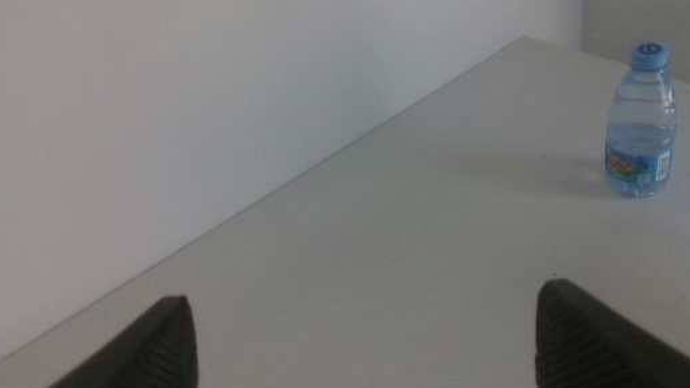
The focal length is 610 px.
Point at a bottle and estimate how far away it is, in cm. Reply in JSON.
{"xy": [640, 124], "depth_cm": 59.2}
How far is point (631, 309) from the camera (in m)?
0.541
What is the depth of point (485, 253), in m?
0.628
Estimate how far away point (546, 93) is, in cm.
82.1
